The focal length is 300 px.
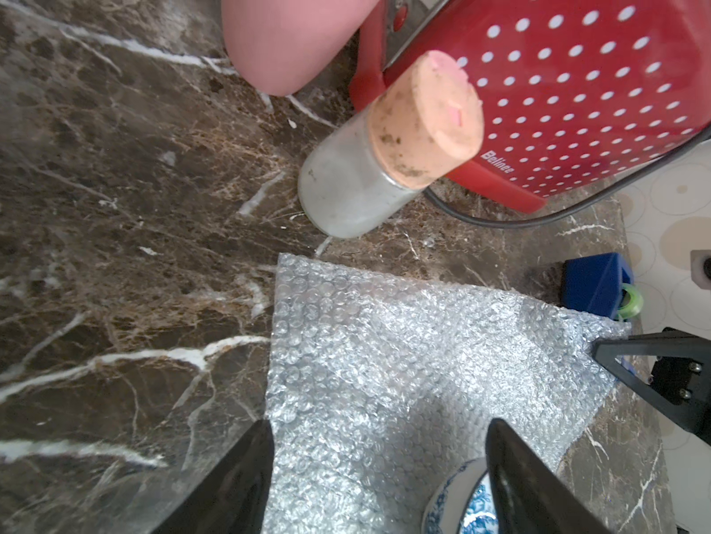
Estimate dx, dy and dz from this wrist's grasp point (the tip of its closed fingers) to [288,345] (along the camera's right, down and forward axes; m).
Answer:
(-0.048, -0.005, 0.092)

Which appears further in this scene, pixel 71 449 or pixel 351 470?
pixel 351 470

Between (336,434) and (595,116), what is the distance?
0.904 feet

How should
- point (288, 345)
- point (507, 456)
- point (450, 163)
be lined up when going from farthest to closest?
point (288, 345)
point (450, 163)
point (507, 456)

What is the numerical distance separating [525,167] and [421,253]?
0.411ft

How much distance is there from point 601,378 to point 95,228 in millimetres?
399

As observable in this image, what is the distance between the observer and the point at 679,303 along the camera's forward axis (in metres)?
0.569

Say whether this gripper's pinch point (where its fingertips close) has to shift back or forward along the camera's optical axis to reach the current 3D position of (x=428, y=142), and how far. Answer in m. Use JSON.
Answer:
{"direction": "forward", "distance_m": 0.031}

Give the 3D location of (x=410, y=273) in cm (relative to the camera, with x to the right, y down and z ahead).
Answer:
(4.8, 0.5, 25.3)

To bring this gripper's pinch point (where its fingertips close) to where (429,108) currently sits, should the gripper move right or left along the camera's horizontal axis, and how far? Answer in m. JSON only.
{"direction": "right", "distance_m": 0.024}

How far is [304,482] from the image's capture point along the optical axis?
0.179 m

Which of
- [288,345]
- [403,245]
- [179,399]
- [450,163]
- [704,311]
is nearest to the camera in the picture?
[450,163]

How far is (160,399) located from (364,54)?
24.2cm

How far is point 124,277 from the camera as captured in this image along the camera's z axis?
154mm

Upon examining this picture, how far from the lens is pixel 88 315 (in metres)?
0.145

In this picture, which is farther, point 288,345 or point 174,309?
point 288,345

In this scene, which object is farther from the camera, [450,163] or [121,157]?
[121,157]

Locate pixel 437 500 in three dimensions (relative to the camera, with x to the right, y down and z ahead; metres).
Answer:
(0.055, 0.147, 0.197)

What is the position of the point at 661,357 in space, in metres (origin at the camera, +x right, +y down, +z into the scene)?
(0.263, 0.072, 0.235)

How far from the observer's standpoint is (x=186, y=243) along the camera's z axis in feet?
0.559

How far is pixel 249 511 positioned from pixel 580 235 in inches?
22.29

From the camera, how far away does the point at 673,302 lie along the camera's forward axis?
1.894ft

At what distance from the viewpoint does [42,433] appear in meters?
0.133

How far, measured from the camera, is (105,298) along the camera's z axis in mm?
150

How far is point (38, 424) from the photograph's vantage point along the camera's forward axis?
0.133 m

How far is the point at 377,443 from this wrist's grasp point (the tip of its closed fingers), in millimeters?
130

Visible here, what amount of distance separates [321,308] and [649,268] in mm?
795
